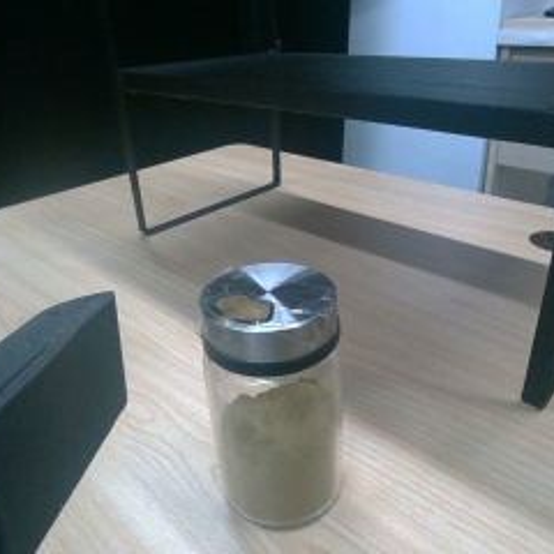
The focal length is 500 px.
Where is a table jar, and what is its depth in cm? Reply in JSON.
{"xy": [268, 386], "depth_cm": 24.6}
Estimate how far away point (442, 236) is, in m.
0.649
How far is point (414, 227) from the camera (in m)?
0.683
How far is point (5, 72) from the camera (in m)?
0.992
